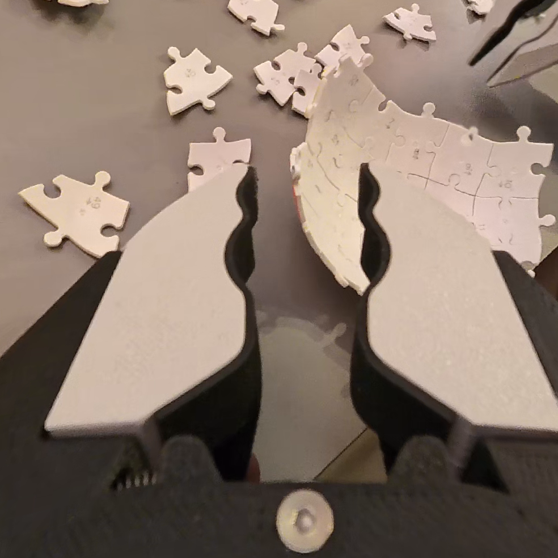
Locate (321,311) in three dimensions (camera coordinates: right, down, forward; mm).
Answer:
(18, 12, 197)

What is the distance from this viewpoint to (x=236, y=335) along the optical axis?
7.8 centimetres

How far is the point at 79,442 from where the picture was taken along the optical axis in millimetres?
67

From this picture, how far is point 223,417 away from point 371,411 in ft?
0.077

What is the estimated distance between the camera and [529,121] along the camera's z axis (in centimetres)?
28.2

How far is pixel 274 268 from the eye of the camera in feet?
0.641

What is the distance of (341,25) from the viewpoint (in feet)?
0.833

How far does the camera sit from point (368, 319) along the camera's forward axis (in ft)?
0.259

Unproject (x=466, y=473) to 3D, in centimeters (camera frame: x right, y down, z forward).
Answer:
(2.7, 2.7, 6.9)

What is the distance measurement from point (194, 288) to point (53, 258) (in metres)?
0.107

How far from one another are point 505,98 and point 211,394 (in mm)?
299

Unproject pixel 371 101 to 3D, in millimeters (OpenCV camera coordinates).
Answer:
(41, -80, 192)

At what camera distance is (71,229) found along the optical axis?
0.173 metres

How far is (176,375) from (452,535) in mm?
41

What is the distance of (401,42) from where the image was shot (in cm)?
26.6

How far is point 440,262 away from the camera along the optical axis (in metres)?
0.088
